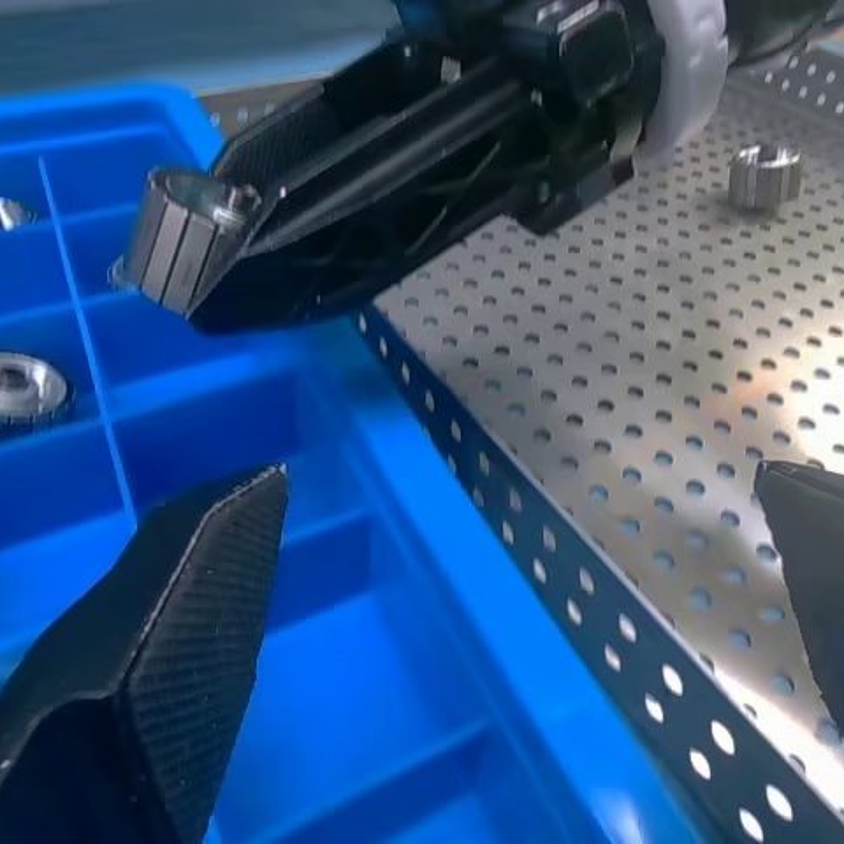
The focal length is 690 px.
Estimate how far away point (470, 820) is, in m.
0.14
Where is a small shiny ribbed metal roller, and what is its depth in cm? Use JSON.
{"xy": [194, 215], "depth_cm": 12.3}
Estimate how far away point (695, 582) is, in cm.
20.8
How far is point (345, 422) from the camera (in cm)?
17.1
